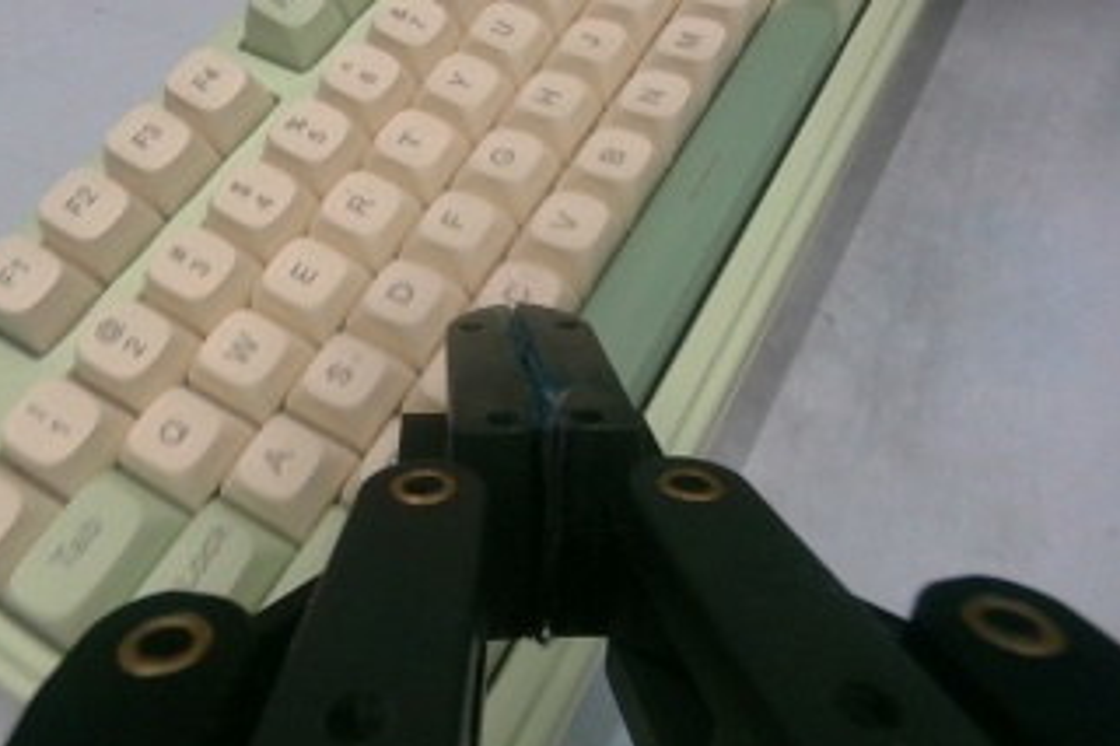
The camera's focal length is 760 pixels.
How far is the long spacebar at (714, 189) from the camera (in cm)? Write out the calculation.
Actual size ≈ 1.7 cm
Edge pixels: (674, 166), (750, 210)
Size in pixels = √((750 - 674)² + (210 - 166)²) = 88 px
Depth = focal length · actual size / size in pixels = 760 · 1.7 / 88 = 14.7 cm
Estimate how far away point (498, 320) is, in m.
0.113
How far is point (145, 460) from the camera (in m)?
0.127
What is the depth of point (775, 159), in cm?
15.5
